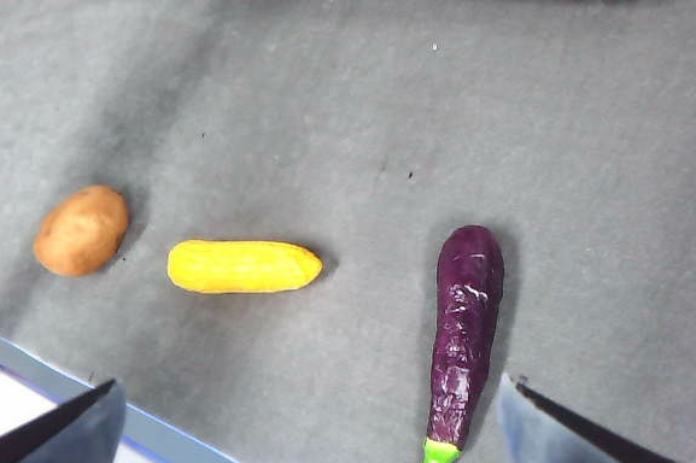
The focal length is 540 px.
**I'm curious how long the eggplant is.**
15.2 cm.

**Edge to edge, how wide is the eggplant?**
3.7 cm.

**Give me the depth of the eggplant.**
34.0 cm.

